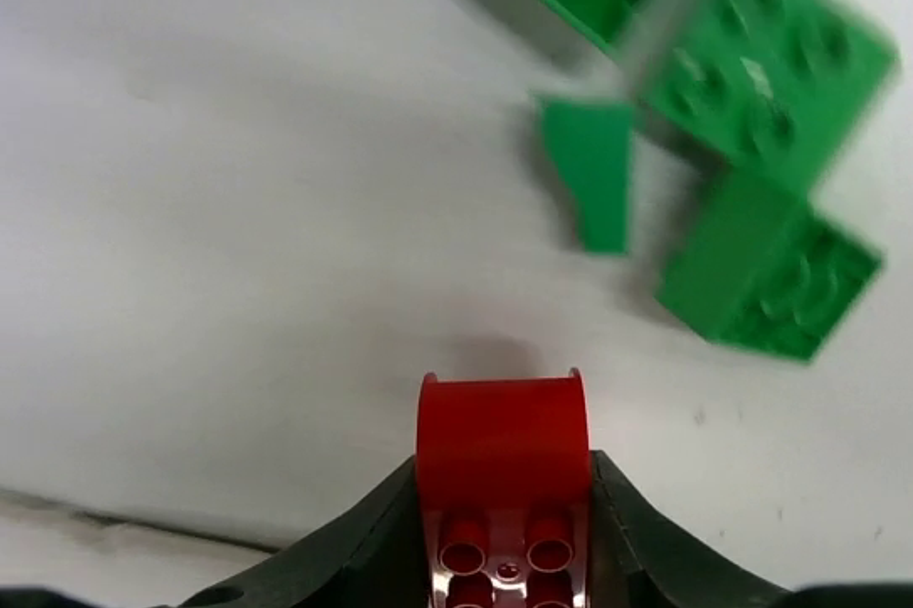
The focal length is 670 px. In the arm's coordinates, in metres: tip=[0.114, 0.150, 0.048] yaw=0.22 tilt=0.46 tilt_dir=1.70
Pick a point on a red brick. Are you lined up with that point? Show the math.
Red brick: pixel (503, 452)
Where the gripper would land: (511, 466)
Gap right in the image ≈ -0.001 m
Gap up in the image ≈ 0.017 m
Image right, in the arm's axes = (cos(yaw), sin(yaw)) = (cos(0.22), sin(0.22)) = (0.976, 0.218)
Image up, in the arm's axes = (-sin(yaw), cos(yaw)) = (-0.218, 0.976)
Move = gap right × image right + gap up × image up = -0.001 × (0.976, 0.218) + 0.017 × (-0.218, 0.976) = (-0.005, 0.016) m
Target = tip + move = (0.114, 0.150) + (-0.005, 0.016) = (0.109, 0.166) m
Distance to move = √((-0.005)² + 0.016²) = 0.017 m
Lined up (within 0.02 m)? 0.017 < 0.02, so yes
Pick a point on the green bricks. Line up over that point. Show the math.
Green bricks: pixel (767, 276)
Where the gripper would land: (511, 466)
Gap right in the image ≈ 0.053 m
Gap up in the image ≈ 0.041 m
Image right, in the arm's axes = (cos(yaw), sin(yaw)) = (cos(0.22), sin(0.22)) = (0.976, 0.218)
Image up, in the arm's axes = (-sin(yaw), cos(yaw)) = (-0.218, 0.976)
Move = gap right × image right + gap up × image up = 0.053 × (0.976, 0.218) + 0.041 × (-0.218, 0.976) = (0.043, 0.052) m
Target = tip + move = (0.114, 0.150) + (0.043, 0.052) = (0.157, 0.202) m
Distance to move = √(0.043² + 0.052²) = 0.067 m
Lined up already (within 0.02 m)? 0.067 ≥ 0.02, so no
